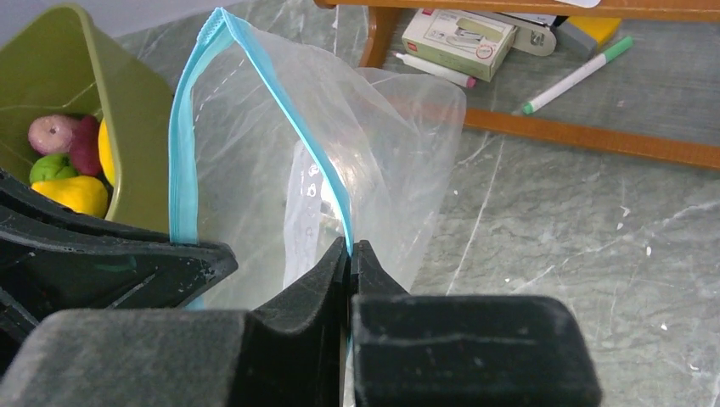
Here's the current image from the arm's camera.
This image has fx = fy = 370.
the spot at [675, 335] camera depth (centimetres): 32
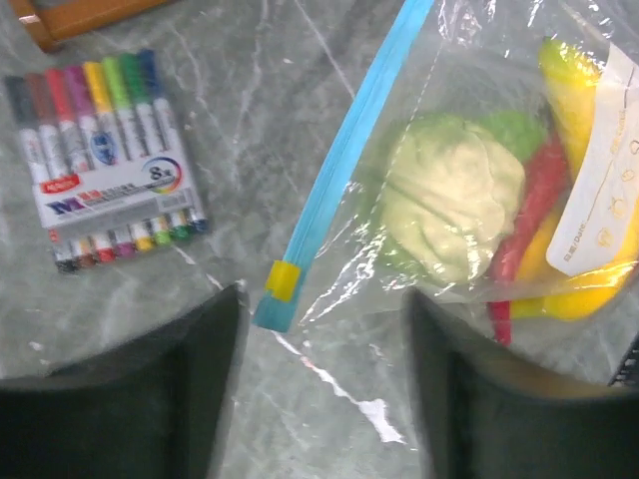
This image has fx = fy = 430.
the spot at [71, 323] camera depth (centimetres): 28
